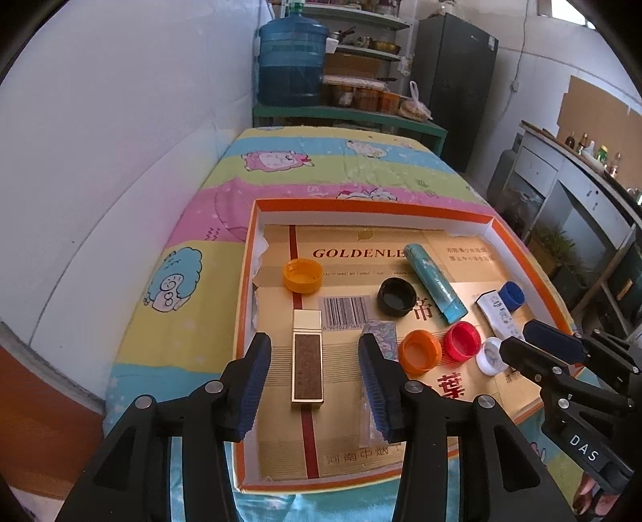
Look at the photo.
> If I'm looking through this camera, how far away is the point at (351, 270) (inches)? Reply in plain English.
Approximately 8.4 inches.
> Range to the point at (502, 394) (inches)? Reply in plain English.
Somewhere near 5.4 inches.
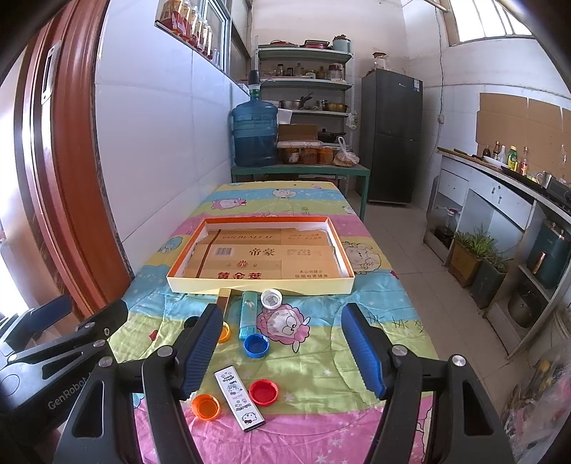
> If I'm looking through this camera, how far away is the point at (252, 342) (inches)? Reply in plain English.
Approximately 10.2 inches.
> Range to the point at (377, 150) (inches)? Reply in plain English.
Somewhere near 74.7 inches.
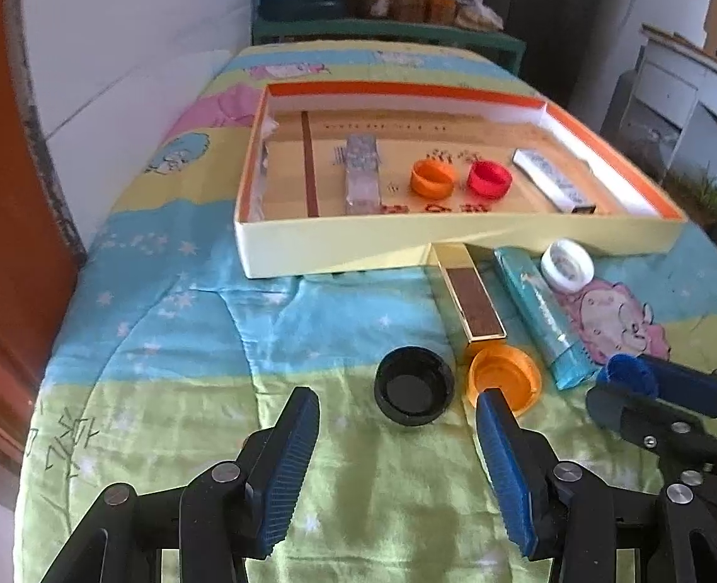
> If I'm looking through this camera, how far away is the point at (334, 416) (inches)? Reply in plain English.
Approximately 5.6 inches.
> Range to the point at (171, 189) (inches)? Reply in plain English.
Somewhere near 9.6 inches.
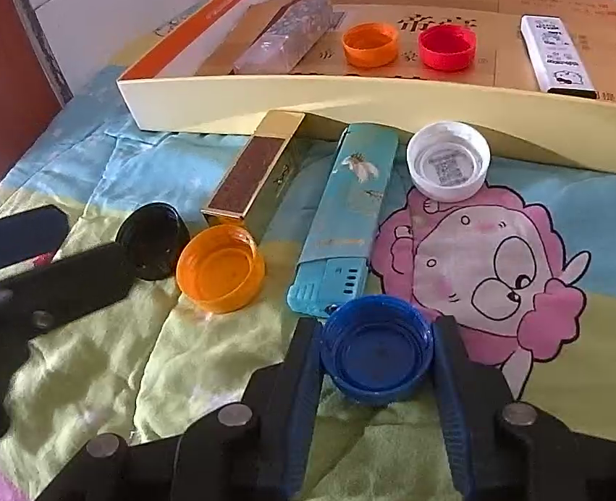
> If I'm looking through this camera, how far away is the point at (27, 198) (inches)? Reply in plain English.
Approximately 8.8 inches.
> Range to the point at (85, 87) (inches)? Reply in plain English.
Somewhere near 11.7 inches.
